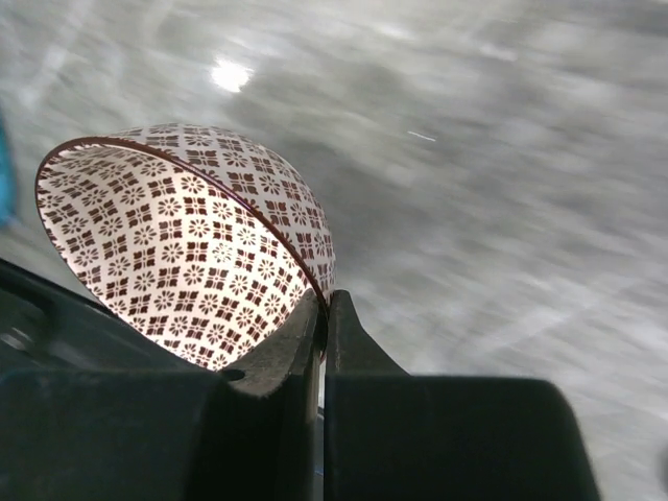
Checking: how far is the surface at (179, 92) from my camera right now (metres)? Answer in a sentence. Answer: Its depth is about 0.205 m.
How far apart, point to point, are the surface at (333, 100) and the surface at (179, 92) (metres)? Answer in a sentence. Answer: It comes to 0.079 m.
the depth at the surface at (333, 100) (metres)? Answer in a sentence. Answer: It's roughly 0.198 m from the lens.
